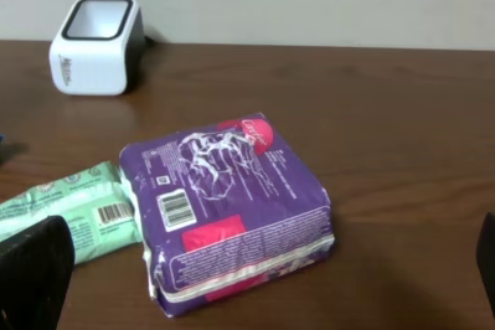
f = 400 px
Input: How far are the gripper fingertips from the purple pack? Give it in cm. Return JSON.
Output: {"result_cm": 14.9}
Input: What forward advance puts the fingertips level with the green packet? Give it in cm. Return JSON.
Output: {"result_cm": 16.0}
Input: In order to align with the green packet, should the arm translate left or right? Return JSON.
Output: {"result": "left"}
